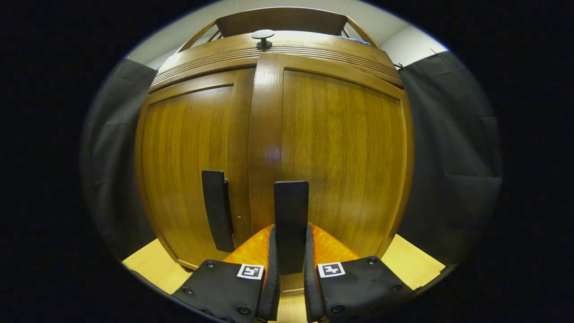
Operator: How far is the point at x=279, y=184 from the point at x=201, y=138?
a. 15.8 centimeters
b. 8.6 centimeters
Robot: a. 15.8 centimeters
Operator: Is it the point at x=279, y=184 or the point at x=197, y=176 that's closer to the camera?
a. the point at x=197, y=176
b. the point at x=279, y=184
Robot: b. the point at x=279, y=184
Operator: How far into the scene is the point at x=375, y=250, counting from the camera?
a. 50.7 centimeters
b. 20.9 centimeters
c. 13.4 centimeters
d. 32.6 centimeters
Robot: b. 20.9 centimeters
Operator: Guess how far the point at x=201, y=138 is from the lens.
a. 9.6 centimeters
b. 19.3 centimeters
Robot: b. 19.3 centimeters
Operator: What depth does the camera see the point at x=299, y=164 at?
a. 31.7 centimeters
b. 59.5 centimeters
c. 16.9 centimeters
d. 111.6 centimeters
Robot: c. 16.9 centimeters
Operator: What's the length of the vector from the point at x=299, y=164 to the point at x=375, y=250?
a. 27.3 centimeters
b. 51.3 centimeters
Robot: a. 27.3 centimeters
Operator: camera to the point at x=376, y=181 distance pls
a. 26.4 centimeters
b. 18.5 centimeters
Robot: b. 18.5 centimeters
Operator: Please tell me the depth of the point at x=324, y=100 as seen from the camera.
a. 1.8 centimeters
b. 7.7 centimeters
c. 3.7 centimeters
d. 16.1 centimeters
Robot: d. 16.1 centimeters
